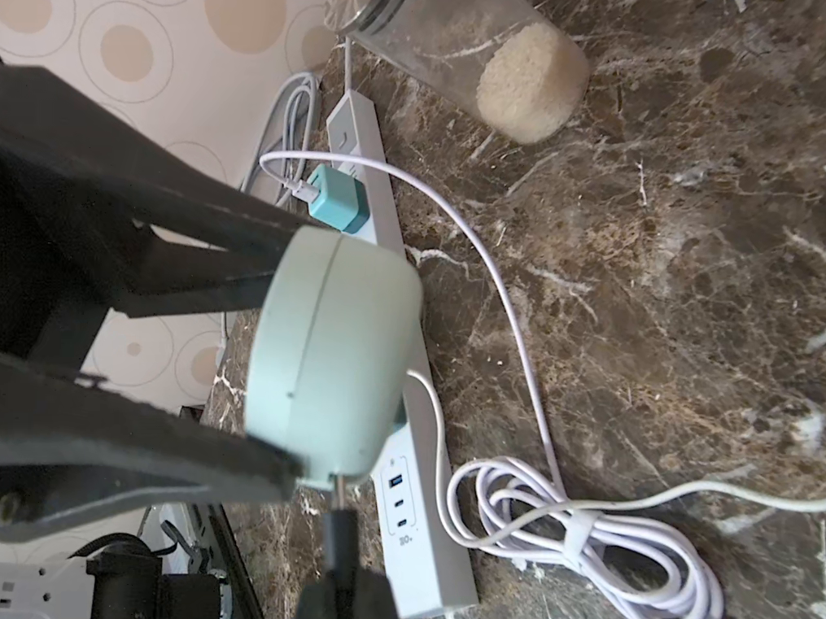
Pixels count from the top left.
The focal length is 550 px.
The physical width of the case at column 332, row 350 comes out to 2.5 cm.
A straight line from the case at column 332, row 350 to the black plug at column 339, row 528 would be 3.1 cm long.
